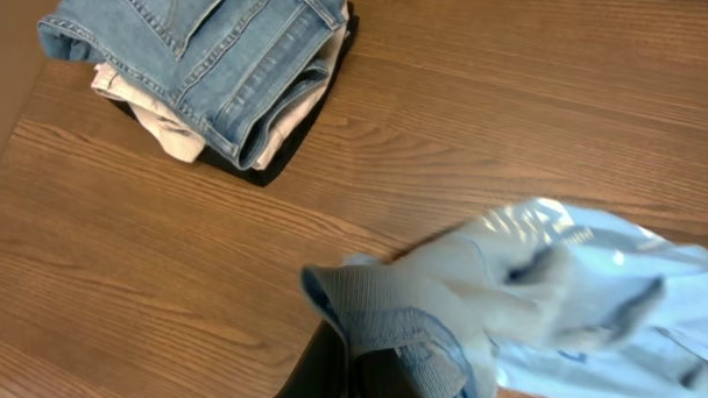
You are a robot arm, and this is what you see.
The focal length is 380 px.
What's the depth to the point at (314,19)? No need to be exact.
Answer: 363 mm
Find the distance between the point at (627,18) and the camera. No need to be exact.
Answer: 452 mm
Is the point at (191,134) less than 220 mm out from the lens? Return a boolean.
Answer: false
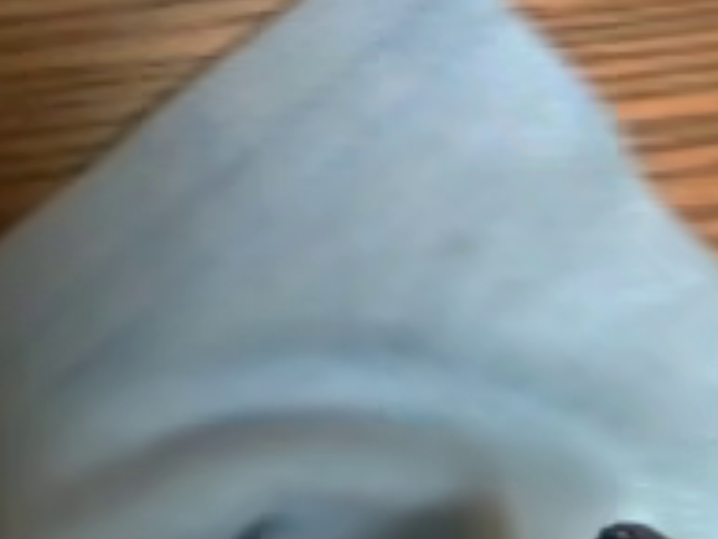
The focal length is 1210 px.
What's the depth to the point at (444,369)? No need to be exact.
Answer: 135 mm
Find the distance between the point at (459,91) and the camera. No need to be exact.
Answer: 134 mm
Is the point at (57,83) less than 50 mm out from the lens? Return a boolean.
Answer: false
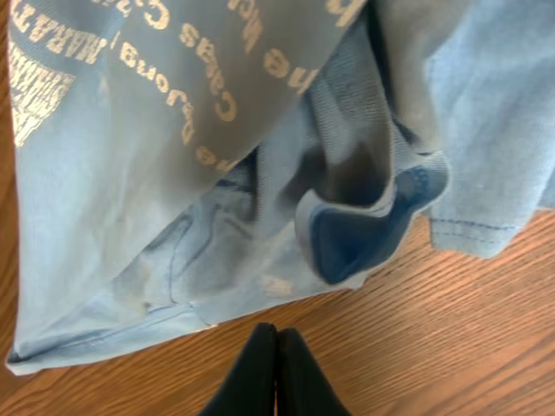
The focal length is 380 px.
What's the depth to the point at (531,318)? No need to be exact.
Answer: 206 mm
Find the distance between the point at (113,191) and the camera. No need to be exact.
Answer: 170 mm
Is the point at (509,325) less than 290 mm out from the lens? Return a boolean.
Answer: true
